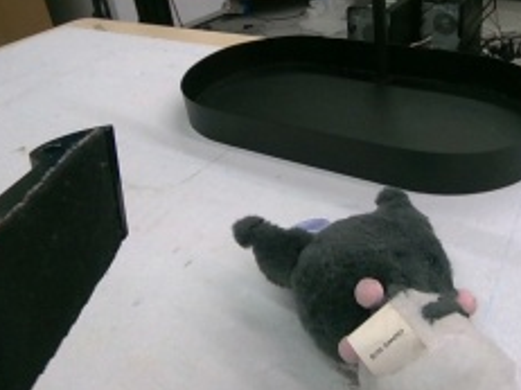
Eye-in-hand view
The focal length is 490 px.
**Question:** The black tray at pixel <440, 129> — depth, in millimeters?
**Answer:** 359 mm.

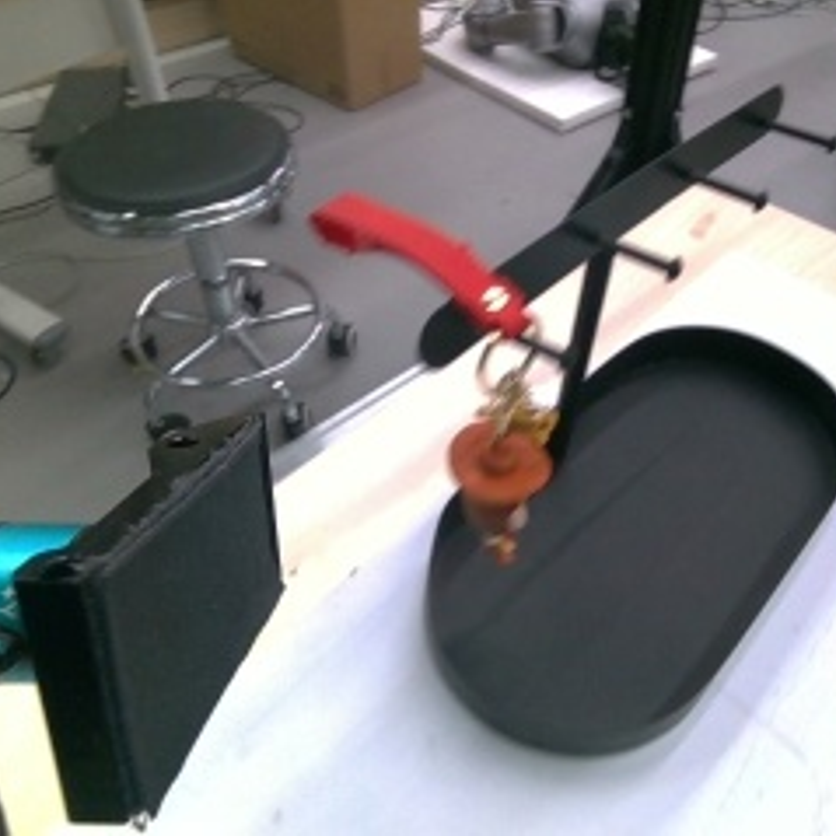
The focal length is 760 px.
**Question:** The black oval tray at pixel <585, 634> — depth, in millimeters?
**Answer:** 380 mm.

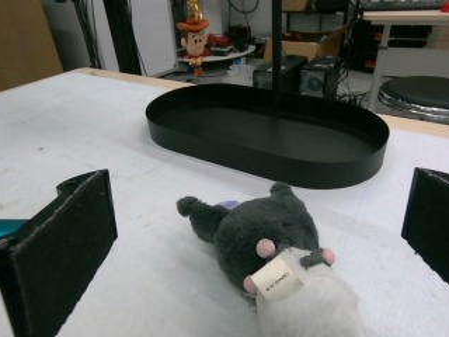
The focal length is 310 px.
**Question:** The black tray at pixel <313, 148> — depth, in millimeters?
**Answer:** 346 mm.

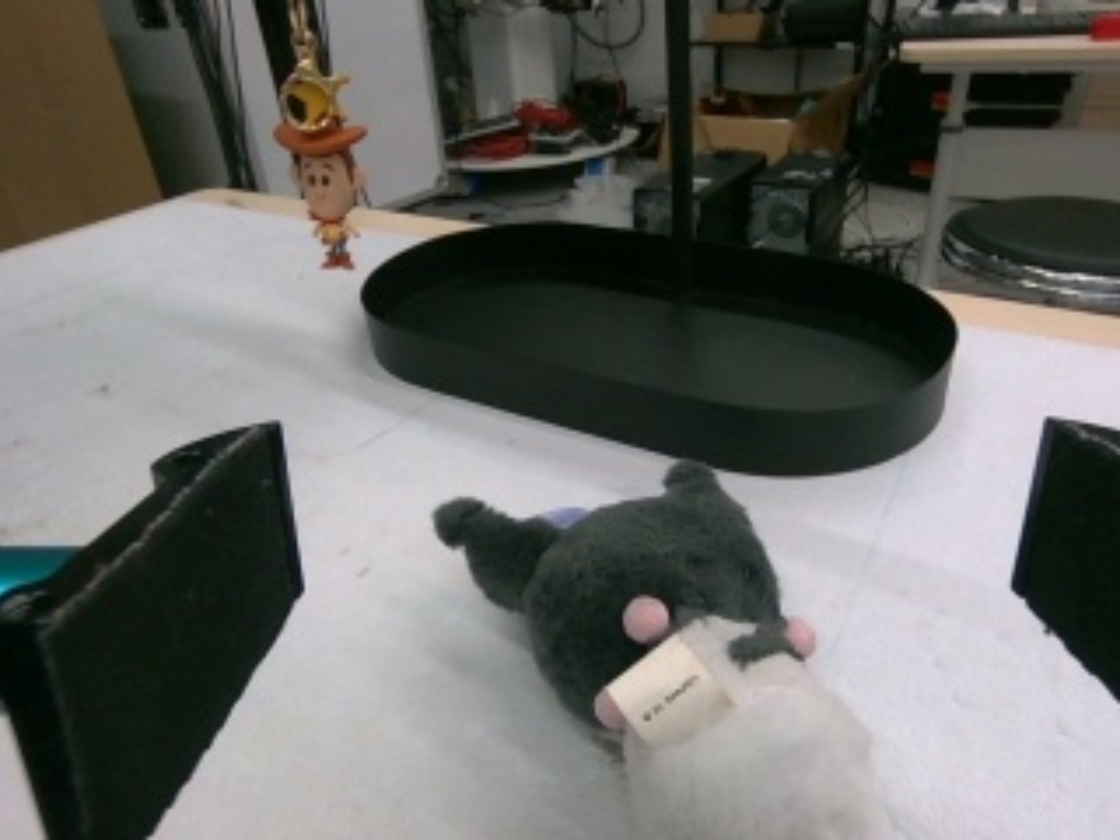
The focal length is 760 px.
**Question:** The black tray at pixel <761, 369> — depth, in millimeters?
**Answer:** 358 mm.

